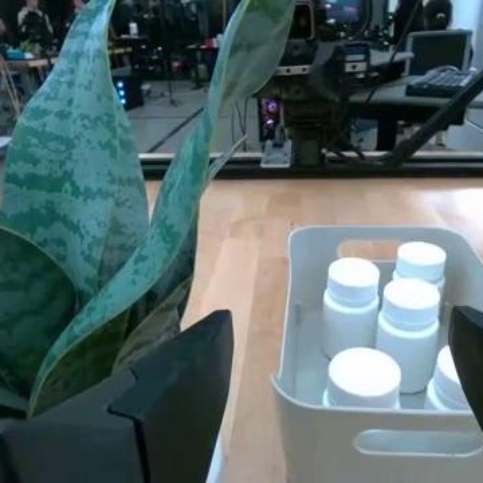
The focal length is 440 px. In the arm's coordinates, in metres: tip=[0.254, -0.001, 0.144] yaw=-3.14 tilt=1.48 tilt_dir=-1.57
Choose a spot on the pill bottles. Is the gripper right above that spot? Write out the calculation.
Pill bottles: pixel (411, 315)
Where the gripper would land: below the image
Offset right in the image ≈ 0.058 m
Offset up in the image ≈ 0.134 m
Image right, in the arm's axes = (cos(yaw), sin(yaw)) = (cos(-3.14), sin(-3.14)) = (-1.000, -0.002)
Image up, in the arm's axes = (-sin(yaw), cos(yaw)) = (0.002, -1.000)
Move = offset right * image right + offset up * image up = 0.058 * (-1.000, -0.002) + 0.134 * (0.002, -1.000) = (-0.058, -0.134) m
Target = tip + move = (0.254, -0.001) + (-0.058, -0.134) = (0.196, -0.135) m
Length of the move = sqrt((-0.058)^2 + (-0.134)^2) = 0.146 m
Lined up (within 0.02 m)? 0.146 >= 0.02, so no
